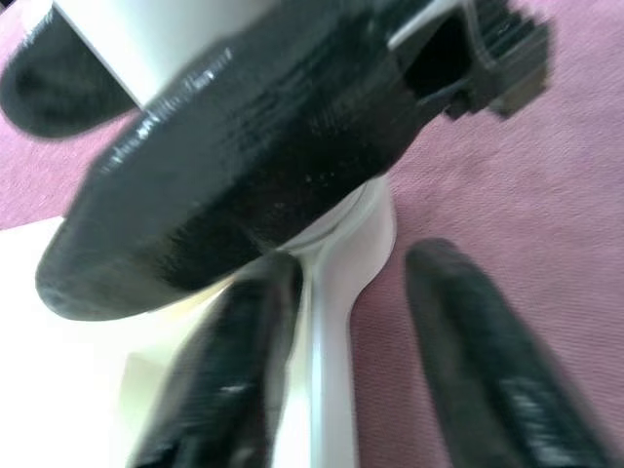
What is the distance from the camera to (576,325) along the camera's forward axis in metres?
0.12

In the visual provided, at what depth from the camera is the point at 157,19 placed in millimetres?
65

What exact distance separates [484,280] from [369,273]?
0.06 metres

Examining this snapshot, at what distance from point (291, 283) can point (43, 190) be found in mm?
212

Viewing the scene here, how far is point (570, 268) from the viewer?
0.13 metres

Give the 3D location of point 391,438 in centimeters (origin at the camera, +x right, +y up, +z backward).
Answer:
(2.2, -5.9, -11.3)

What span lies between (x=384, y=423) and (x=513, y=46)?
0.10m

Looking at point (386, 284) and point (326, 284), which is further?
point (386, 284)

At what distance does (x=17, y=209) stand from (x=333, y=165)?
24.0 cm

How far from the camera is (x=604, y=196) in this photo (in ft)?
0.46

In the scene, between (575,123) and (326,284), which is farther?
(575,123)

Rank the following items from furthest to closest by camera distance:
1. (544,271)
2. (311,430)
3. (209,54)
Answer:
(544,271) > (311,430) > (209,54)

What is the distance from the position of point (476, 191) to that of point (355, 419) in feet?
0.32

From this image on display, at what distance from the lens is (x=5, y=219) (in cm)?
22.3

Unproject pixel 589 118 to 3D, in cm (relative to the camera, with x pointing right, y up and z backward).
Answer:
(11.2, 4.7, -16.2)

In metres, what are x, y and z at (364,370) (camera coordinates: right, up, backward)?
(0.015, -0.043, -0.124)

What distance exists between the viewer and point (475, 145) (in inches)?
6.82

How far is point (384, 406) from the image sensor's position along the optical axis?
0.386 ft

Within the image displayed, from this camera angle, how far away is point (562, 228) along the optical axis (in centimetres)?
13.9

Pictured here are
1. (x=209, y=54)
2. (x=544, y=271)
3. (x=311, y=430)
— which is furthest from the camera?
(x=544, y=271)

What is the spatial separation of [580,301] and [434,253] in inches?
2.74

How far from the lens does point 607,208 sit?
5.43 inches

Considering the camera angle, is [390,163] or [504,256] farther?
[504,256]
